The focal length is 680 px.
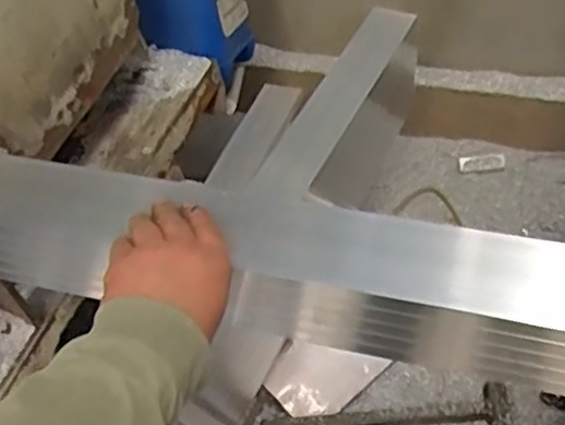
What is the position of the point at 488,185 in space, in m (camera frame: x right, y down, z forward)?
(0.548, -0.073, 1.780)

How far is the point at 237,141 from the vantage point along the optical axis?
1.282m

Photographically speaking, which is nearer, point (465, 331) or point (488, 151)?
point (465, 331)

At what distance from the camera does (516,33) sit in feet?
5.438

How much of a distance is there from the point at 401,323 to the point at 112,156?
657 mm

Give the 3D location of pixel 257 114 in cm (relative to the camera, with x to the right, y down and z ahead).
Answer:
(-4.5, -18.5, 130.1)

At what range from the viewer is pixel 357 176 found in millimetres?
1173

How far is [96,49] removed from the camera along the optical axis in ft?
3.583

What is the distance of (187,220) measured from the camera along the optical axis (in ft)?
1.896

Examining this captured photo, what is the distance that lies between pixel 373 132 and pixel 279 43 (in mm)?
720

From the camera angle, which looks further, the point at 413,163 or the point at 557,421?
the point at 413,163

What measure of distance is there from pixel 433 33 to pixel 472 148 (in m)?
0.324

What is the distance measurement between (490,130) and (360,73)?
82.4cm

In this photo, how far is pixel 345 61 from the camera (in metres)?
1.107

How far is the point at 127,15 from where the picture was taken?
114.9 cm

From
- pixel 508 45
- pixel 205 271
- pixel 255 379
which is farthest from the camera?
pixel 508 45

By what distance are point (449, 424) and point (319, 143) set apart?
1.505 feet

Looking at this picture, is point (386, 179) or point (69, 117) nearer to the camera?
point (69, 117)

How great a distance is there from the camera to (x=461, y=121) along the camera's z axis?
1.797 m

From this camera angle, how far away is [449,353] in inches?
52.19

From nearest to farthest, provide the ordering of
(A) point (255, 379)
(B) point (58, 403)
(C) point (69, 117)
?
(B) point (58, 403)
(A) point (255, 379)
(C) point (69, 117)

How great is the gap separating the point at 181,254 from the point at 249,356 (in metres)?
0.431

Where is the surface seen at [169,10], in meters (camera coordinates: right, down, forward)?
(-0.211, -0.381, 1.322)
